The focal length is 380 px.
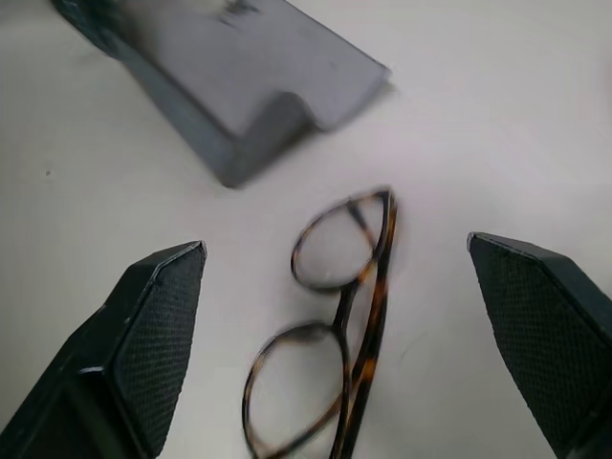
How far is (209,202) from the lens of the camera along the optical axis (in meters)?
0.209

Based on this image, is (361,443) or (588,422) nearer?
(588,422)

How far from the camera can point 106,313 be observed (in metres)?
0.064

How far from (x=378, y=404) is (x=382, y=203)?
99 millimetres

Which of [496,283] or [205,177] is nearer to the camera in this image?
[496,283]

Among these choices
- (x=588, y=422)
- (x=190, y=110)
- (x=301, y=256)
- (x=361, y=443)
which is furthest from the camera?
(x=190, y=110)

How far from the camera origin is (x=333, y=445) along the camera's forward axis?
142mm

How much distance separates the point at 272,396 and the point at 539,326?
0.366 feet

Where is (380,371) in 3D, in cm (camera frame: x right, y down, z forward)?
(3.2, 5.8, 15.4)

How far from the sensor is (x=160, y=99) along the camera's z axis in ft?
0.819

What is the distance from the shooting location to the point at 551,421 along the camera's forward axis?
0.225 ft

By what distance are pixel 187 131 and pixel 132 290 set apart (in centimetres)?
18.3

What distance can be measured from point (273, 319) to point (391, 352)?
0.053 meters

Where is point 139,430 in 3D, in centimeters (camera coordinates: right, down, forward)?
(-2.7, 3.3, 6.2)

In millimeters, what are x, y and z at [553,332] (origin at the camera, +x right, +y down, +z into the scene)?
(46, 19, 68)

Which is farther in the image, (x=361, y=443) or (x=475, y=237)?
(x=361, y=443)

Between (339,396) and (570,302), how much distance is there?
0.350 ft

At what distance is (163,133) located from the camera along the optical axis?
0.240 meters

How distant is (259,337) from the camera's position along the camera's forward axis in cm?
16.6

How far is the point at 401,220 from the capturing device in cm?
19.3

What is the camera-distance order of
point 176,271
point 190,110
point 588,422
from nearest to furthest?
point 588,422 < point 176,271 < point 190,110

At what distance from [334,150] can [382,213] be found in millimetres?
51

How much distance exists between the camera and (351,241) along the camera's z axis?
0.620 feet
